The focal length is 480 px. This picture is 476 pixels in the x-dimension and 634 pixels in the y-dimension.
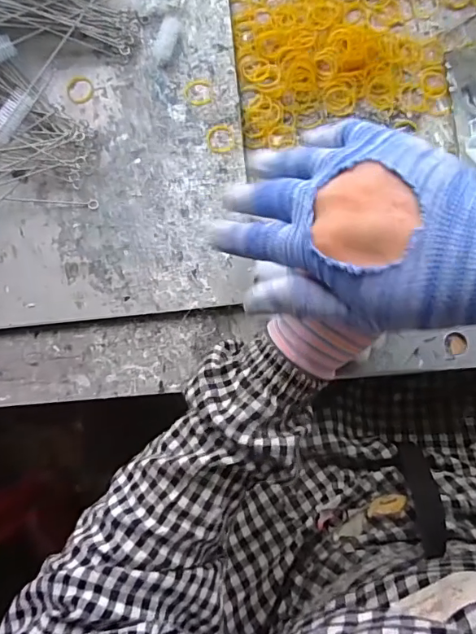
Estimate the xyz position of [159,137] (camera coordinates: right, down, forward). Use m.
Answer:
(-0.079, -0.181, 0.473)

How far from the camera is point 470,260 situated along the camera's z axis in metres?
0.21

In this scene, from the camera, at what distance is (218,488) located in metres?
0.31

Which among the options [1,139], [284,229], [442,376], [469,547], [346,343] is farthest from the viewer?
[442,376]

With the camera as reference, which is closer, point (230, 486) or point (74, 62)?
point (230, 486)

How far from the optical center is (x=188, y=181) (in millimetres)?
466

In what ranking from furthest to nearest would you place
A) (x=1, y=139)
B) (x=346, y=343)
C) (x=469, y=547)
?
(x=1, y=139) > (x=469, y=547) > (x=346, y=343)

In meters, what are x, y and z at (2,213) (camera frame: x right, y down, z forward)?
(-0.229, -0.101, 0.471)

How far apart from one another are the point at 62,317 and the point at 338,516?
0.33 m

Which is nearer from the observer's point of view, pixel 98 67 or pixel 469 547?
pixel 469 547

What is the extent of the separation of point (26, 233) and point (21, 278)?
45 mm

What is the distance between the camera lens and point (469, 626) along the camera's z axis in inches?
10.93

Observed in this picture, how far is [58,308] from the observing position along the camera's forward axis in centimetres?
46.6

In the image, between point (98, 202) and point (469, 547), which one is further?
point (98, 202)

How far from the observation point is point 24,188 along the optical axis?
473 millimetres

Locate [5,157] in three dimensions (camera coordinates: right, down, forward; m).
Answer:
(-0.227, -0.156, 0.467)

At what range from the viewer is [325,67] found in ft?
1.53

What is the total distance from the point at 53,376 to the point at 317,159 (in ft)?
1.09

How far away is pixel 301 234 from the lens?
9.55 inches

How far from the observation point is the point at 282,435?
30.4 cm

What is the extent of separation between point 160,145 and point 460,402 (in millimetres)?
419

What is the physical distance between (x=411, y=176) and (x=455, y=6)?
380 millimetres

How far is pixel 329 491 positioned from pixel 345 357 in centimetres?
22.8
